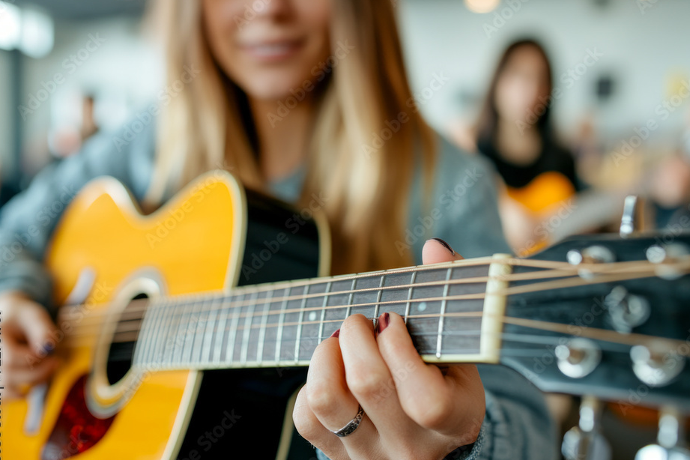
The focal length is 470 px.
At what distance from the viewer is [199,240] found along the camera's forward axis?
64 centimetres

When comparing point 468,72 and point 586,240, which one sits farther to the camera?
point 468,72

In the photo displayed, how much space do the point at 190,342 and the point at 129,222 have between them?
342 mm

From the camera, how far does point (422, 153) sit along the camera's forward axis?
859mm

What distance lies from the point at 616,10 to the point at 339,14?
8.01 feet

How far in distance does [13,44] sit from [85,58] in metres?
0.43

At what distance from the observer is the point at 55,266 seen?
2.95 ft

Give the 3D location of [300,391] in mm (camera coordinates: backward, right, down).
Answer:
(-393, -37, 136)

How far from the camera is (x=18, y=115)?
3151mm

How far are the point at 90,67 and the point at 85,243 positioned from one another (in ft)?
10.0

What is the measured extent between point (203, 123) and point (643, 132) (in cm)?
243

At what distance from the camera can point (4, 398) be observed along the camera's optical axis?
0.75 meters

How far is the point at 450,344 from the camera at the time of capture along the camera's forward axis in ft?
1.02

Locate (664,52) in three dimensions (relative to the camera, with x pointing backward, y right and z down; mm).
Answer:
(-2555, 1764, -981)

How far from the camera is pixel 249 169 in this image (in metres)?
0.91

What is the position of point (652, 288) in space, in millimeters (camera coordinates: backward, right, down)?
(-237, 158, 30)

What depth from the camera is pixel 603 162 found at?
243cm

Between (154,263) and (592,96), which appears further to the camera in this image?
(592,96)

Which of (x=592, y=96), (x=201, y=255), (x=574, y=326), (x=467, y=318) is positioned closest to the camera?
(x=574, y=326)

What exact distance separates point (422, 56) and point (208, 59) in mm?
2042

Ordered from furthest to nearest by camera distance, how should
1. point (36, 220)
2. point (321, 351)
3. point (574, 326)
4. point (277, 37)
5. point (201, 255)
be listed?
point (36, 220), point (277, 37), point (201, 255), point (321, 351), point (574, 326)

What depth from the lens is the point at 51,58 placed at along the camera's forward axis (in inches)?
126

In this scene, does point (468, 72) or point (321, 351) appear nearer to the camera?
point (321, 351)
